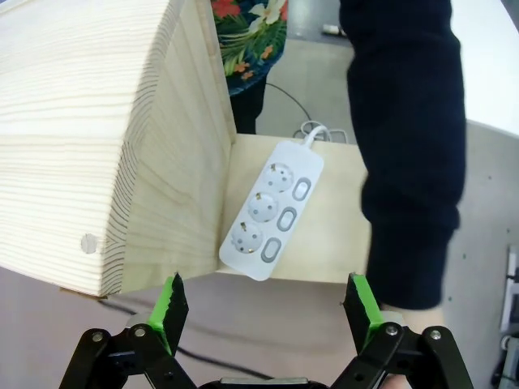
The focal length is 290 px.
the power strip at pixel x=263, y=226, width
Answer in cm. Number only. 7.1
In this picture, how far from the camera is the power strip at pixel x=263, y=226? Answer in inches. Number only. 14.0
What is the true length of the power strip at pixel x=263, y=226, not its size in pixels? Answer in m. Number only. 0.189
